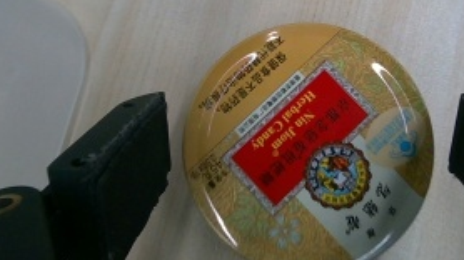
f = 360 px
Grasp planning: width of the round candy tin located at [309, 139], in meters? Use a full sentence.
The width across the round candy tin located at [309, 139] works out to 0.069 meters.
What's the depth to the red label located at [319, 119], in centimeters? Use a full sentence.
Seen from the camera, the red label located at [319, 119] lies at a depth of 10.2 centimeters.
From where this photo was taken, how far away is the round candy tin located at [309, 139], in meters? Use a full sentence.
Along the camera's viewing axis, the round candy tin located at [309, 139] is 0.101 meters out.
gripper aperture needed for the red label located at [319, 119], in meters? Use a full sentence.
Measured across, the red label located at [319, 119] comes to 0.015 meters.
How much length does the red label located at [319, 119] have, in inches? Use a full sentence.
The longest visible dimension of the red label located at [319, 119] is 1.4 inches.
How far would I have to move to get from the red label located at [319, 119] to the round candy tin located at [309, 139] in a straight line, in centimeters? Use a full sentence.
A string stretched from the red label located at [319, 119] to the round candy tin located at [309, 139] would measure 0.6 centimeters.
